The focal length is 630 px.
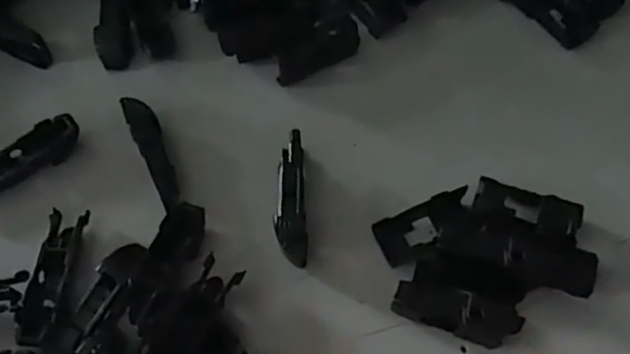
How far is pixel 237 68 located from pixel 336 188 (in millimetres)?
102

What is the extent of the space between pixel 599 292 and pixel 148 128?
0.247 m

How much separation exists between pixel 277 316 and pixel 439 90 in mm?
164

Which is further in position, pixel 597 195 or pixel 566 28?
pixel 566 28

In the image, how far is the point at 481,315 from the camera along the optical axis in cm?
28.3

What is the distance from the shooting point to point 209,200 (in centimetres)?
33.2

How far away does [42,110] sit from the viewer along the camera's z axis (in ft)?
1.216

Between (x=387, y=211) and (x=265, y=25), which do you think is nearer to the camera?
(x=387, y=211)

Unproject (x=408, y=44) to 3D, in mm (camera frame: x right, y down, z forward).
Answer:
(57, -81, 388)

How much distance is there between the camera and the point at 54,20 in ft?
1.324

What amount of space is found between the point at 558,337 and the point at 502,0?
0.211 metres

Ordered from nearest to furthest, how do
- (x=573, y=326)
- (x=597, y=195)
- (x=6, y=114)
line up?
1. (x=573, y=326)
2. (x=597, y=195)
3. (x=6, y=114)

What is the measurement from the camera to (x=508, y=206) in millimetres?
321

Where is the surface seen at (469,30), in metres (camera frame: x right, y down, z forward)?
(0.094, -0.089, 0.390)

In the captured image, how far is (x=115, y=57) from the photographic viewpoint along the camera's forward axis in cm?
37.9

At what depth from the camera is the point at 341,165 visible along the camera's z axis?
348mm

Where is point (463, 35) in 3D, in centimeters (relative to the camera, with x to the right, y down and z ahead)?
(9.0, -8.6, 38.9)

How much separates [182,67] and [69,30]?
3.26 inches

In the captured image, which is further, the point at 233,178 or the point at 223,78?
the point at 223,78

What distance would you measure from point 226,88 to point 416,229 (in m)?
0.140

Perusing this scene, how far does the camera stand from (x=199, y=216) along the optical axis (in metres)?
0.324

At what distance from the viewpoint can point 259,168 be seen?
0.346 m

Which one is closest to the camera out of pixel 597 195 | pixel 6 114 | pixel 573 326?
pixel 573 326
